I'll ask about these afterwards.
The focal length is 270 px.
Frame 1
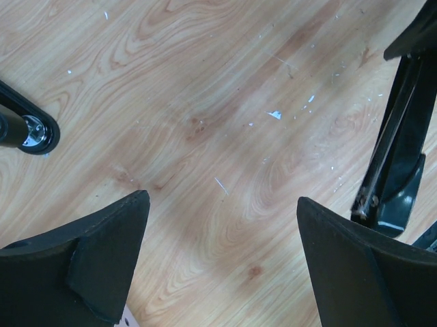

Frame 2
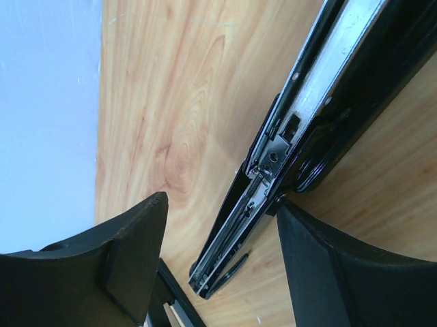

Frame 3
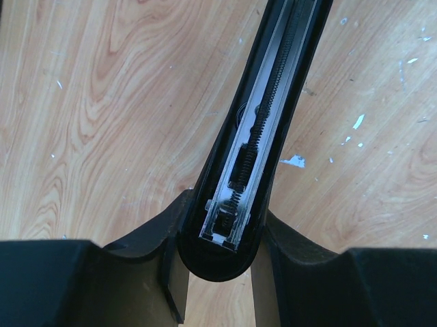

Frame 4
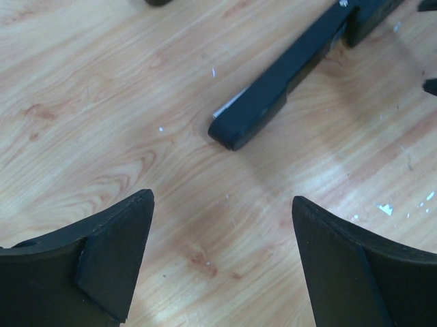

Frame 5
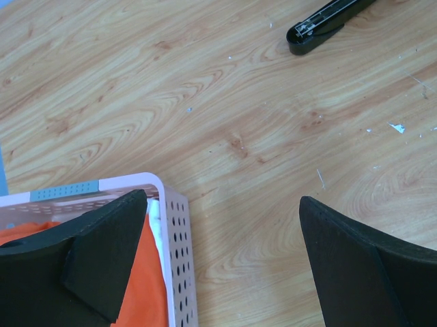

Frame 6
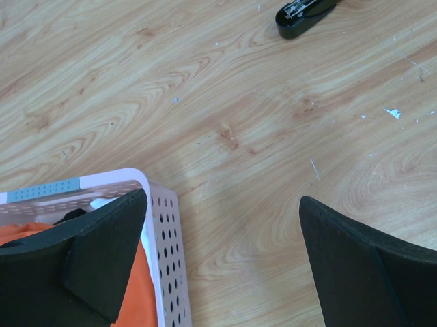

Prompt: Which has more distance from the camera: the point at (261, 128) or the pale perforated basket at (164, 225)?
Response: The point at (261, 128)

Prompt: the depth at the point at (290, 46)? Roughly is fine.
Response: 29 centimetres

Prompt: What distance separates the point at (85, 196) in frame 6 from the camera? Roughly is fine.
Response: 25 centimetres

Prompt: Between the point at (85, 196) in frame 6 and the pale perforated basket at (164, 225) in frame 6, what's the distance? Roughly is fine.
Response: 8 centimetres

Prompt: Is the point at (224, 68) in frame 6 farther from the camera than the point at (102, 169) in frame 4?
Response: Yep

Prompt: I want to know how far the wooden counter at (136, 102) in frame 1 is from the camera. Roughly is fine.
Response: 26 centimetres

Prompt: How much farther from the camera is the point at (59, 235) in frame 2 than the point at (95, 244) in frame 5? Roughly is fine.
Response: 45 centimetres

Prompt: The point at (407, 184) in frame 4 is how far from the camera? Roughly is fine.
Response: 23 centimetres

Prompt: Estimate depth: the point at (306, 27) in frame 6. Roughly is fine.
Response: 29 centimetres

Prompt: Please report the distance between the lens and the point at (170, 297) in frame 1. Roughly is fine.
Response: 29 centimetres

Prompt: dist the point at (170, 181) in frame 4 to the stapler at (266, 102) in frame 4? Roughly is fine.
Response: 10 centimetres

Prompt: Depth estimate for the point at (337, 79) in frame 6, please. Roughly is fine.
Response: 28 centimetres

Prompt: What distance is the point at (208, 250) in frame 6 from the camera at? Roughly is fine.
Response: 28 centimetres

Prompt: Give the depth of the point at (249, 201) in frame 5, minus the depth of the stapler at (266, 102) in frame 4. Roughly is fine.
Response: 10 centimetres

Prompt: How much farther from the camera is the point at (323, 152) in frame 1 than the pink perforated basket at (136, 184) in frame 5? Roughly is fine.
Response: 5 centimetres

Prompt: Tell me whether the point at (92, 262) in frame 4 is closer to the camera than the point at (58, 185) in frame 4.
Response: Yep

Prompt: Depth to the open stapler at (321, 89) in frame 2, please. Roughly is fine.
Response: 9 centimetres

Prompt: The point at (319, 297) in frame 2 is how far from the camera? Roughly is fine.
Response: 8 centimetres

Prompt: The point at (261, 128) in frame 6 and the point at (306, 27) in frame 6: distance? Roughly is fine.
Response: 12 centimetres

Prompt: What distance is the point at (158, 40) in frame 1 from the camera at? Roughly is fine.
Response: 26 centimetres

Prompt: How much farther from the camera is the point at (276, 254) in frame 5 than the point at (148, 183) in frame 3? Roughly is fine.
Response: 7 centimetres

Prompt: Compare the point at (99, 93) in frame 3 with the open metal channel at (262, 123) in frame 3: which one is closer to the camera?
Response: The open metal channel at (262, 123) in frame 3

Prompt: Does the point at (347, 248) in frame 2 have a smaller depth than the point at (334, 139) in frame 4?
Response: Yep

